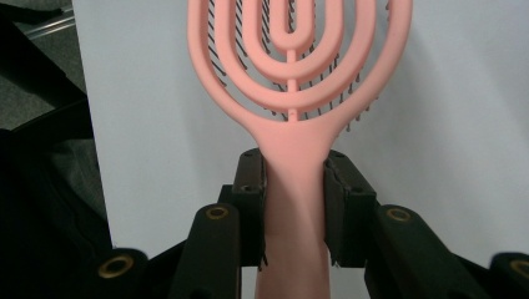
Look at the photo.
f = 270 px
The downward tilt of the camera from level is 76°.
